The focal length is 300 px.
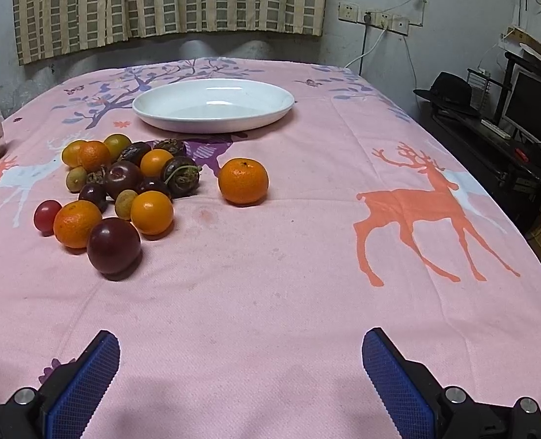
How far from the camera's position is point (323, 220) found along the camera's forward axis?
25.8 centimetres

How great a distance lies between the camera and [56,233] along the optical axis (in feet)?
0.656

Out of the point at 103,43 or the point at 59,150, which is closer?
the point at 59,150

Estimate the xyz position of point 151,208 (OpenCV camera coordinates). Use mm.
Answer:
(-91, -9, 221)

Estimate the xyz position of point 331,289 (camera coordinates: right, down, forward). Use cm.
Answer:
(4.1, 4.6, 19.8)

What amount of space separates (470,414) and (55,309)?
22.2 cm

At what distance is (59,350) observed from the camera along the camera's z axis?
5.20 inches

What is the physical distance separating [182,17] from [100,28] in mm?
344

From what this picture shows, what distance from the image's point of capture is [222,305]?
179mm

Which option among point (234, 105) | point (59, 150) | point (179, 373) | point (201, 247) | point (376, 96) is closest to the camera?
point (179, 373)

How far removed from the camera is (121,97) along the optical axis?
545 millimetres

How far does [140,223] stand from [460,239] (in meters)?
0.289

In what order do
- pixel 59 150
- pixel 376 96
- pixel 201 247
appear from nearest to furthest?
pixel 201 247, pixel 59 150, pixel 376 96

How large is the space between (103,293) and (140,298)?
0.029 meters

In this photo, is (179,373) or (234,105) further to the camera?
(234,105)

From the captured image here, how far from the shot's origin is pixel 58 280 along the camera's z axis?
18.2cm

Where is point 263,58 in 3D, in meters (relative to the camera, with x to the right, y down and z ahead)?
(-0.015, -0.718, 1.212)

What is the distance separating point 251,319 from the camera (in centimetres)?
17.2

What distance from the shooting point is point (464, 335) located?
6.67 inches

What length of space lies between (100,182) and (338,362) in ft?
0.881

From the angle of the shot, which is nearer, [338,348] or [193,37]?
[338,348]

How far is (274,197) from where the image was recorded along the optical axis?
0.935ft

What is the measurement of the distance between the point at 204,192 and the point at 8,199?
0.253 meters
